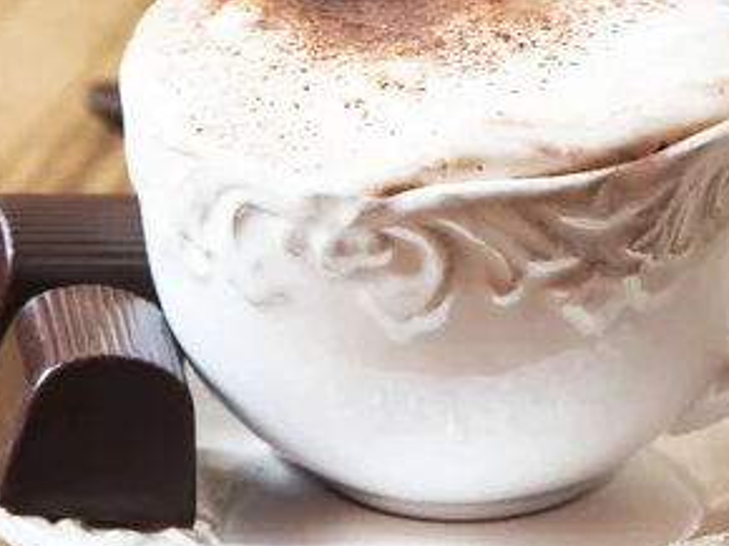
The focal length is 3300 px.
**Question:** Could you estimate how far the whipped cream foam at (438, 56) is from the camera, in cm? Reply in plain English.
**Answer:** In camera coordinates, the whipped cream foam at (438, 56) has a depth of 42.4 cm.

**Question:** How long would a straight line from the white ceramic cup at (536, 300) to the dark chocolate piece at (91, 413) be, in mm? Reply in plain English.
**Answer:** The distance from the white ceramic cup at (536, 300) to the dark chocolate piece at (91, 413) is 61 mm.

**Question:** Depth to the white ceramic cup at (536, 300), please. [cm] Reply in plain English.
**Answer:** From where the picture was taken, the white ceramic cup at (536, 300) is about 41.4 cm away.

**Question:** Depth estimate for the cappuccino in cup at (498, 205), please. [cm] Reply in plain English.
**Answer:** Measured from the camera, the cappuccino in cup at (498, 205) is 40.4 cm away.

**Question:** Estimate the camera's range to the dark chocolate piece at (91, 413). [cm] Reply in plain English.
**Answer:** Measured from the camera, the dark chocolate piece at (91, 413) is 42.7 cm away.

